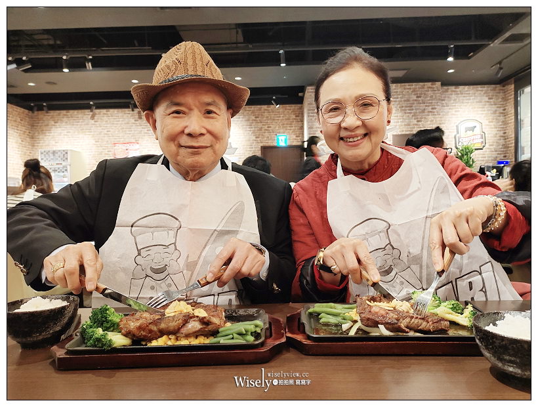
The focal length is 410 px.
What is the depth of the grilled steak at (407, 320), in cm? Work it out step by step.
Edge pixels: (356, 308), (449, 326)
Actual size ≈ 15.1 cm
Size in the image = √((449 - 356)² + (326 - 308)²) = 95 px
Distance from the camera = focal length × actual size / size in the image = 410 × 15.1 / 95 = 65.2 cm
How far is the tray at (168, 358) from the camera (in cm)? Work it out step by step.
Edge pixels: (52, 363), (286, 338)
Actual size ≈ 35.3 cm
Size in the image = √((286 - 52)² + (363 - 338)²) = 235 px
Distance from the camera = focal length × actual size / size in the image = 410 × 35.3 / 235 = 61.6 cm
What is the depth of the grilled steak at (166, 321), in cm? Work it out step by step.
Edge pixels: (118, 326), (224, 315)
Actual size ≈ 16.2 cm
Size in the image = √((224 - 118)² + (326 - 315)²) = 107 px
Distance from the camera = focal length × actual size / size in the image = 410 × 16.2 / 107 = 62.1 cm
